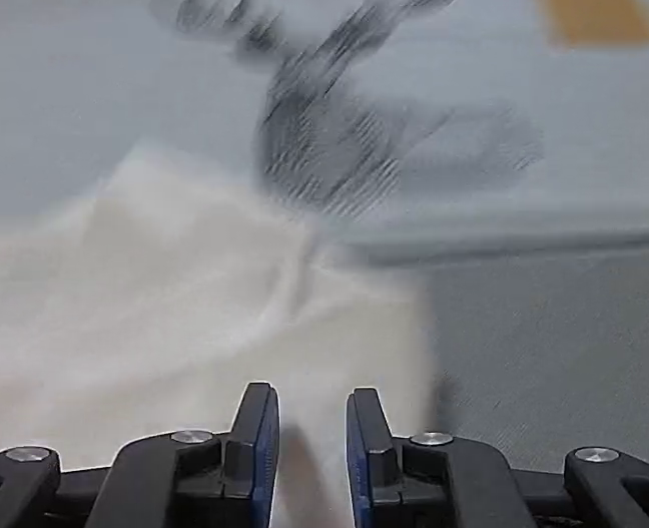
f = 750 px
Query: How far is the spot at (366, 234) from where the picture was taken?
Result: Close to 28.5cm.
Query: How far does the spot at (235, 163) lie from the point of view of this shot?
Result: Looks like 31.8cm.
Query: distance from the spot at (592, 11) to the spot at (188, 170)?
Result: About 22.9cm apart.
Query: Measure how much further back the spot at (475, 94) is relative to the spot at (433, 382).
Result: 9.0cm farther.
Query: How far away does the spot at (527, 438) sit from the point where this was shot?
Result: About 22.6cm from the camera.
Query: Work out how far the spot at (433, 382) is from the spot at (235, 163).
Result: Close to 13.3cm.
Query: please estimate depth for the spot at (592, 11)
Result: 36.8cm from the camera.
